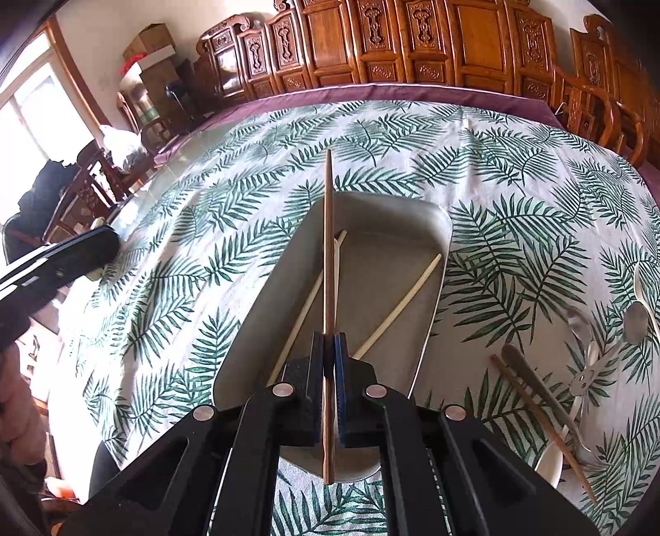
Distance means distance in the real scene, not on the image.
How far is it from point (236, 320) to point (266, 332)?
0.066 metres

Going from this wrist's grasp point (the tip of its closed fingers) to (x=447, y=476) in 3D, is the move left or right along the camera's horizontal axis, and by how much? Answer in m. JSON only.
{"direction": "right", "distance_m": 0.032}

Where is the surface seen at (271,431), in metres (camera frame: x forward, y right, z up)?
(0.061, -0.016, -0.043)

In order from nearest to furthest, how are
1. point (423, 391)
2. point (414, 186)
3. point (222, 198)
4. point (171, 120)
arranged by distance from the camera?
point (423, 391)
point (414, 186)
point (222, 198)
point (171, 120)

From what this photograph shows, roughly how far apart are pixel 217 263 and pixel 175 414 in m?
0.185

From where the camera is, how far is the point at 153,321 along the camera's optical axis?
275 mm

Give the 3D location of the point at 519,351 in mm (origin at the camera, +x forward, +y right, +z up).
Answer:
(155, 153, -59)

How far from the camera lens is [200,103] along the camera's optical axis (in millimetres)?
1317

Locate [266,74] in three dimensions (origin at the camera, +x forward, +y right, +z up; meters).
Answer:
(1.064, -0.352, 1.156)

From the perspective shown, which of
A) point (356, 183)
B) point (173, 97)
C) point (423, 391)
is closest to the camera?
point (423, 391)

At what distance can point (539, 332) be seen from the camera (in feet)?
0.513

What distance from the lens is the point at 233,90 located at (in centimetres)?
121.8

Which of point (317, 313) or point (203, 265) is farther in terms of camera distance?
point (203, 265)

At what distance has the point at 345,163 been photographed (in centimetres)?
34.3

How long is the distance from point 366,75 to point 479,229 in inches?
44.10

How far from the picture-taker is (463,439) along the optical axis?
0.173 feet

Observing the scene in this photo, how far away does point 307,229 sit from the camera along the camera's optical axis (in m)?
0.218

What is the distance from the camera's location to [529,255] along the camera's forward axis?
7.66 inches

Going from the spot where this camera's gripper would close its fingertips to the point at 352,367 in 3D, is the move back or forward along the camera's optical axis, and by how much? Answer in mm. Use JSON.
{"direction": "back", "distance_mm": 35}

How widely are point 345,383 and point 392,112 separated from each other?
0.514 meters

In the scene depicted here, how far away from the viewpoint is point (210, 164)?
49.2cm

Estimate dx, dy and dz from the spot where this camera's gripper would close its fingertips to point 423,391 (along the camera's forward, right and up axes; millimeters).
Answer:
(36, 69, -47)

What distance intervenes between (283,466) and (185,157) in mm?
785

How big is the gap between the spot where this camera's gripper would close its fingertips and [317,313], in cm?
9.1

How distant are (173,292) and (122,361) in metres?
0.126

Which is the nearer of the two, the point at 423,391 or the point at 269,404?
the point at 269,404

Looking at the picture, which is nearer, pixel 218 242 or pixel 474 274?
pixel 474 274
